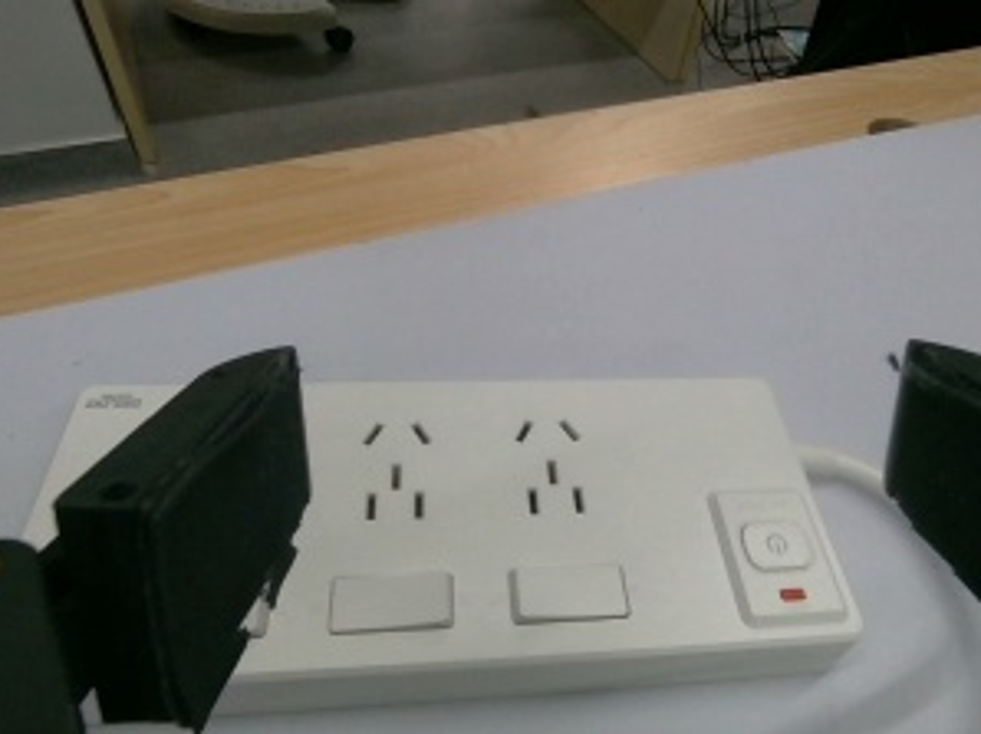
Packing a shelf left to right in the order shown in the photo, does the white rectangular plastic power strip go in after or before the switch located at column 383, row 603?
after

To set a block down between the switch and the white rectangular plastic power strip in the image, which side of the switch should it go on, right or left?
right

